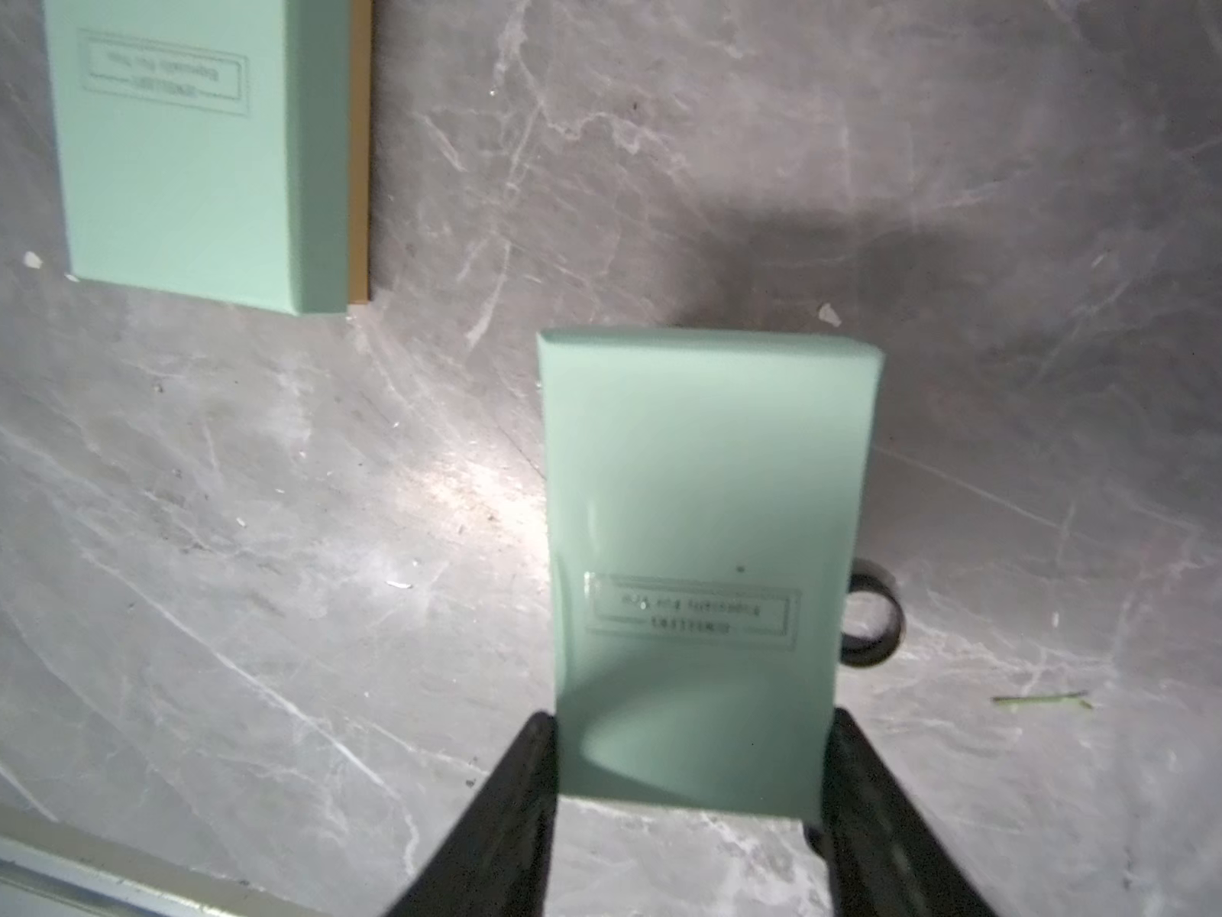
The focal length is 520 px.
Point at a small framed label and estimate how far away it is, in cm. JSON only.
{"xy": [154, 71], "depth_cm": 9.9}
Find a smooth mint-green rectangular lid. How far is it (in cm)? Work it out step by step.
Pixel: (704, 431)
Edges: (550, 548), (847, 582)
Span in the image = √((847 - 550)² + (582 - 548)²) = 299 px
Physical span ≈ 4.6 cm
Distance = focal length · physical span / span in the image = 520 · 4.6 / 299 = 8.0 cm
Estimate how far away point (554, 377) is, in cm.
7.5
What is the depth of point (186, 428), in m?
0.146
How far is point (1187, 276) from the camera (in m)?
0.120
